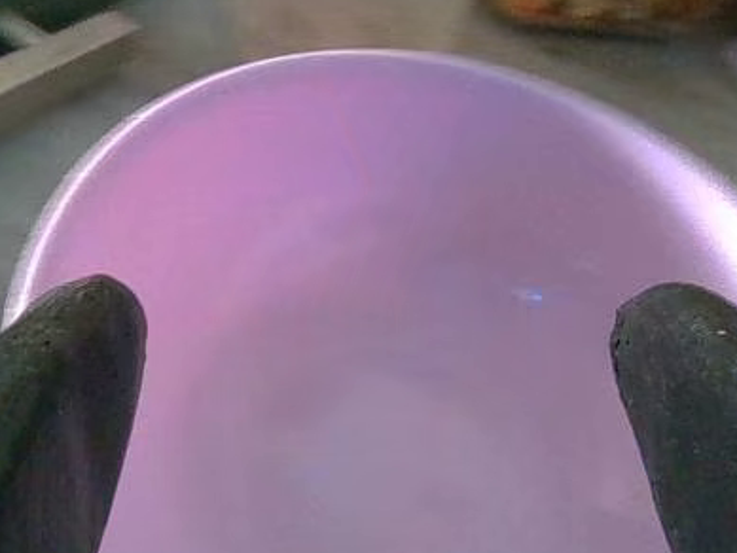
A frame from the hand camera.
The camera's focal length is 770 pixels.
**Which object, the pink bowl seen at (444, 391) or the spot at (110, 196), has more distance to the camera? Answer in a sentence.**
Ranking the pink bowl seen at (444, 391) and the spot at (110, 196) by depth, the farther comes out as the pink bowl seen at (444, 391).

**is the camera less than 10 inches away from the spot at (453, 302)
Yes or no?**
Yes

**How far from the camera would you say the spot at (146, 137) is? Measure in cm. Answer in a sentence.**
From where the picture was taken, the spot at (146, 137) is about 13.0 centimetres away.

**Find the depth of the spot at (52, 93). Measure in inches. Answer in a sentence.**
The distance between the lens and the spot at (52, 93) is 8.4 inches.

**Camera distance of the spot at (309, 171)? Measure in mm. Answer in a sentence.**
The distance between the lens and the spot at (309, 171) is 159 millimetres.

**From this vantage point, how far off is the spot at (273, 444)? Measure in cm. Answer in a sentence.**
In camera coordinates, the spot at (273, 444) has a depth of 15.4 centimetres.

